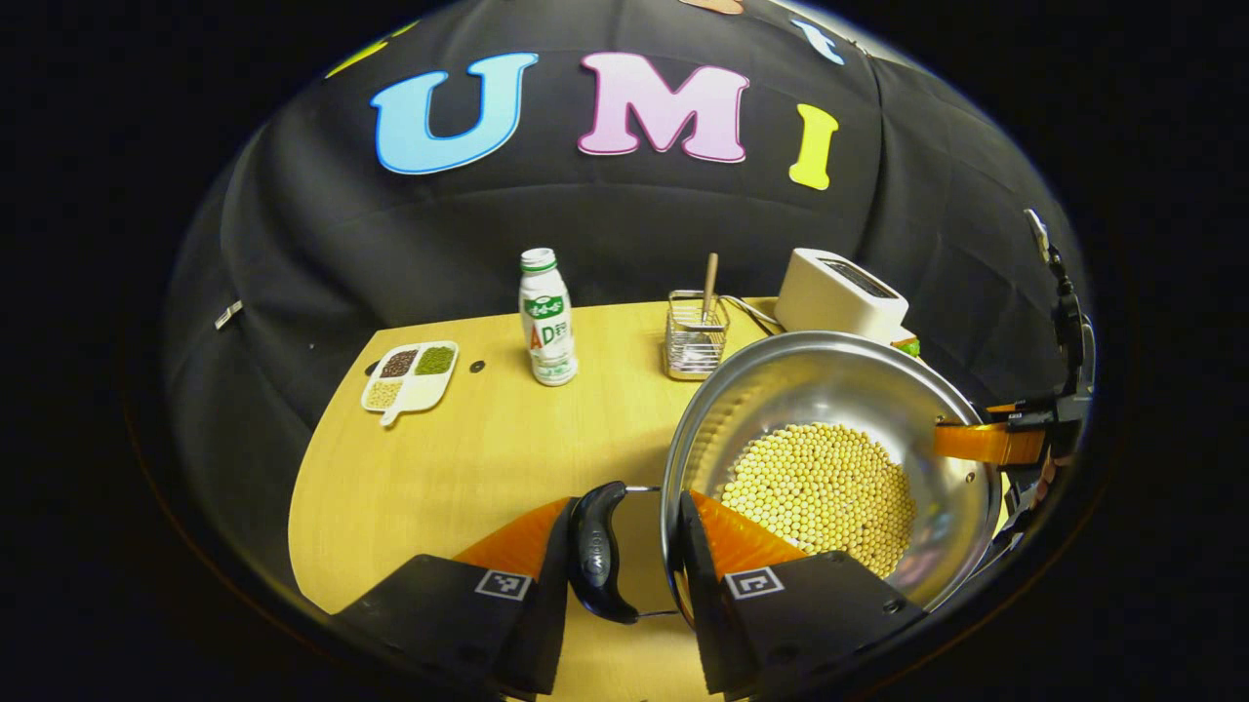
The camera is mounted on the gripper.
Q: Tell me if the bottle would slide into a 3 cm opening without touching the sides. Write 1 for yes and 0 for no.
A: 0
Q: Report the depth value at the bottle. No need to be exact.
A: around 34 cm
